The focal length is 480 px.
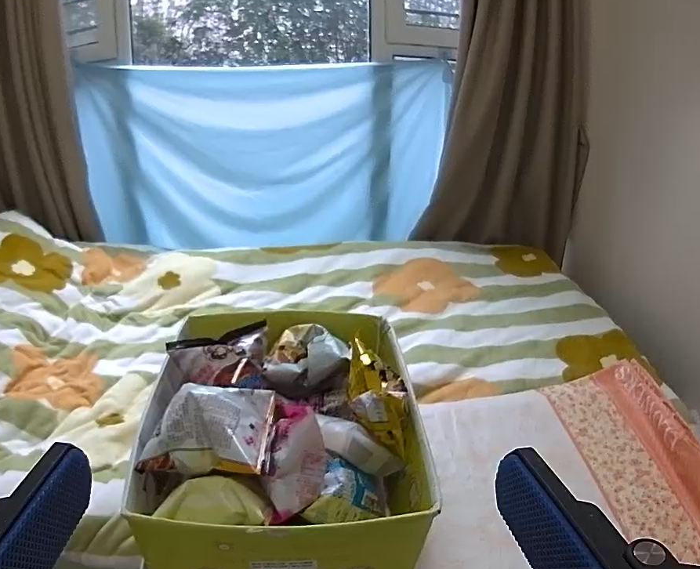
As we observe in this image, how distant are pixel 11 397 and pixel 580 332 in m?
1.33

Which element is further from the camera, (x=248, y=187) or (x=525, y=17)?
(x=248, y=187)

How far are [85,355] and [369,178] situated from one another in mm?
1171

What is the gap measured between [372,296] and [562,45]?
1100 millimetres

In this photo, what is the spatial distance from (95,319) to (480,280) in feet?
3.51

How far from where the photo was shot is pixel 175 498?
13.68 inches

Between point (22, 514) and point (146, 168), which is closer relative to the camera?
point (22, 514)

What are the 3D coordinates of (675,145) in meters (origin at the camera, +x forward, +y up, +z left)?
(1.049, 0.381, -0.887)

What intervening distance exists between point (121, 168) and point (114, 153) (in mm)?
67

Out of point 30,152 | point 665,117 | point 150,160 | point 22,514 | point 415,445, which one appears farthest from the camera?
point 150,160

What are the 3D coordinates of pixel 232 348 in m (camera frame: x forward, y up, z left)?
(0.476, -0.064, 0.119)

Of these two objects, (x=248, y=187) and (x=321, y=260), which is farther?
(x=248, y=187)

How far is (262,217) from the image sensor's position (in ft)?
5.77

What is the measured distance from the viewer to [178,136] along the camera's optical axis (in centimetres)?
158.5

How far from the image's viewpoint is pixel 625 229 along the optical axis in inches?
51.70

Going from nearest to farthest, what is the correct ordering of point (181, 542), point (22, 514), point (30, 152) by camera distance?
point (22, 514)
point (181, 542)
point (30, 152)

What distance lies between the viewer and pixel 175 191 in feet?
5.47

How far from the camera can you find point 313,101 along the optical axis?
1611mm

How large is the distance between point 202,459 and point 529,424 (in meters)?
0.44

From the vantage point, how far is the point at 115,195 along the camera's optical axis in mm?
1622

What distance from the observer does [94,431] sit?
30.54 inches

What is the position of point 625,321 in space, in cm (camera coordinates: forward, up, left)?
(131.2, -10.1, -85.5)

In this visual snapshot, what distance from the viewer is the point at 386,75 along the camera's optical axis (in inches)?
63.25
